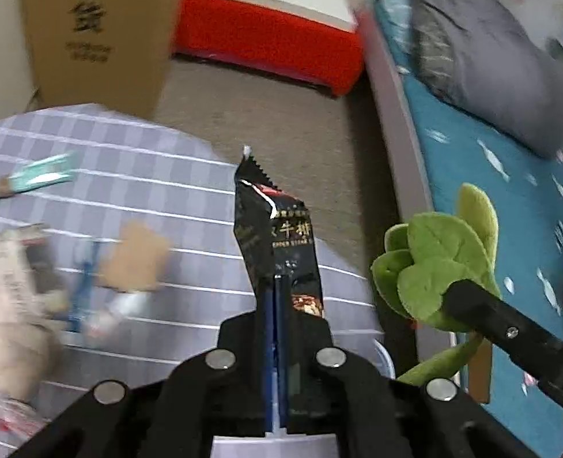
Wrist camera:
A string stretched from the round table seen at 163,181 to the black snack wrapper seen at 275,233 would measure 23 cm.
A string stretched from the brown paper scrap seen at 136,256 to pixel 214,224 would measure 8 cm.
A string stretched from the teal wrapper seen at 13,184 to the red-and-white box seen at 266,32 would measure 117 cm.
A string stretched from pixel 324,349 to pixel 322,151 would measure 133 cm.
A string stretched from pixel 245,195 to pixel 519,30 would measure 179 cm.
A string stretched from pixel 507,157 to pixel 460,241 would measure 127 cm.
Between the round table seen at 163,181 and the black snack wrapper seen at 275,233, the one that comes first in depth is the black snack wrapper.
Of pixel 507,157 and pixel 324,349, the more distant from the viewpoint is pixel 507,157.
